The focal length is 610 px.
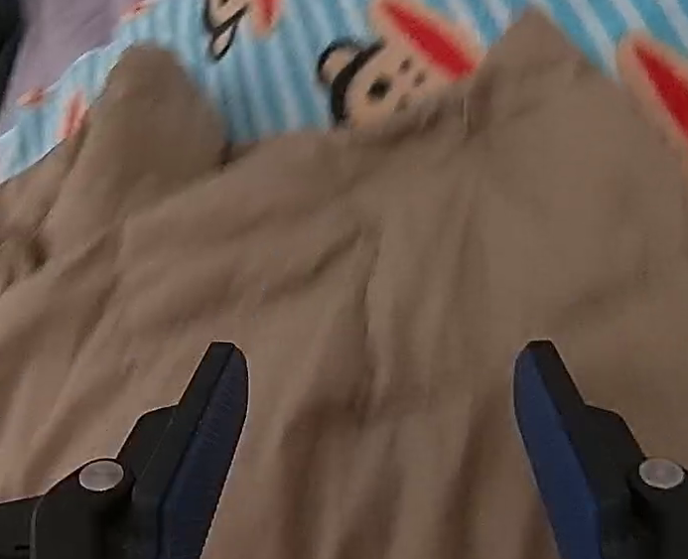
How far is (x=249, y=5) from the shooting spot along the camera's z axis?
29.3 cm

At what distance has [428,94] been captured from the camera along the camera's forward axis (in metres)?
0.23

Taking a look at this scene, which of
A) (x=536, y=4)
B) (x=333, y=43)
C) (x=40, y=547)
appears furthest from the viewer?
(x=333, y=43)

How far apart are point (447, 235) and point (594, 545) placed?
0.14m

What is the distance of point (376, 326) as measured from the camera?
0.19m

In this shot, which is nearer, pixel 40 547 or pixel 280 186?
pixel 40 547

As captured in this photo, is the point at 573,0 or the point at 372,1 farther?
the point at 372,1

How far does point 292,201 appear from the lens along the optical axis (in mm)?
216

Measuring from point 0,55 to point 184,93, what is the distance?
0.34 m

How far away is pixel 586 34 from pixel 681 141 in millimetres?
56

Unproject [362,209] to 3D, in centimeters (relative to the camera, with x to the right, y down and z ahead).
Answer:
(0.6, -2.4, 21.1)

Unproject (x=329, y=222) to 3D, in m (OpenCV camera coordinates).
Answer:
(-0.005, -0.020, 0.212)

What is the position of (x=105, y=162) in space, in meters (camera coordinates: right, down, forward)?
(-0.097, -0.045, 0.232)

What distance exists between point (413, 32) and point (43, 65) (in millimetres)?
329

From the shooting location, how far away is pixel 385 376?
18.7cm

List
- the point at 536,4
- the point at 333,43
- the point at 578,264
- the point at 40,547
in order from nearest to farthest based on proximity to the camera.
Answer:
the point at 40,547
the point at 578,264
the point at 536,4
the point at 333,43

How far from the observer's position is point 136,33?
349 millimetres

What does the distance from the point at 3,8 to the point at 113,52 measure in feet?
0.60

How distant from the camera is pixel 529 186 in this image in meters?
0.19

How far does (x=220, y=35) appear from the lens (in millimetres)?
303

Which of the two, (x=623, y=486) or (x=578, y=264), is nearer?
(x=623, y=486)

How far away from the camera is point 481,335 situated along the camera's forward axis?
0.18m

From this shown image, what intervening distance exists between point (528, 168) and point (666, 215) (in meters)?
0.05
